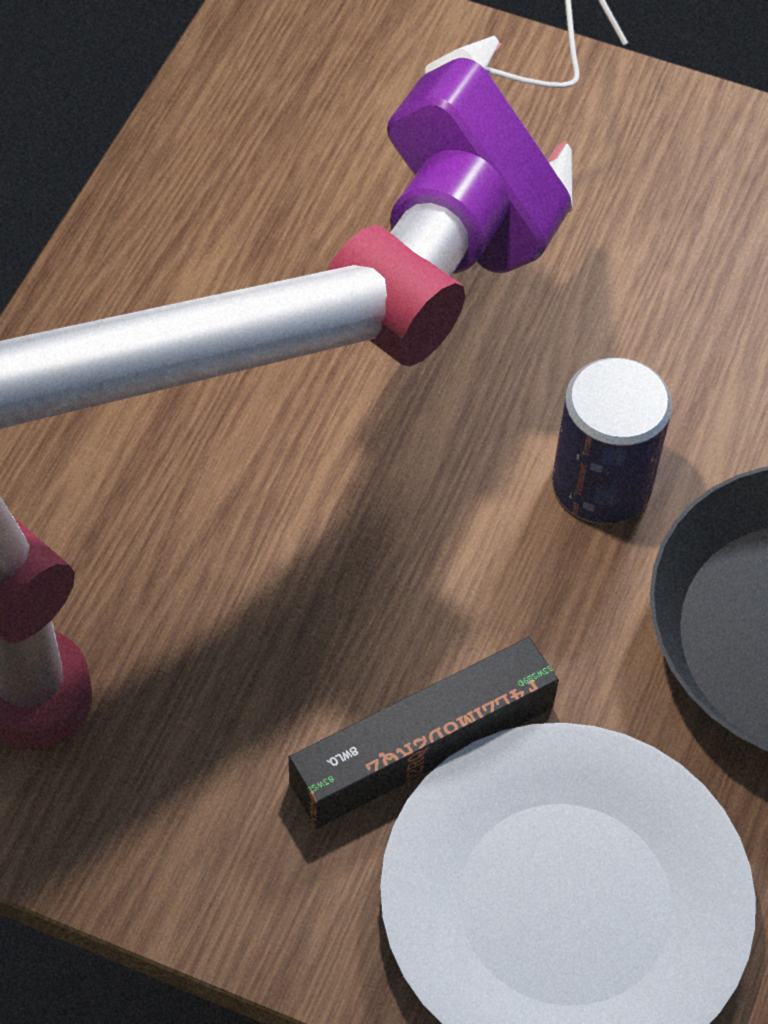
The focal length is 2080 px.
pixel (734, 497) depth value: 1.5 m
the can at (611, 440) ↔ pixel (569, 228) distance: 0.3 m
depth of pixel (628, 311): 1.6 m
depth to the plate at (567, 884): 1.4 m
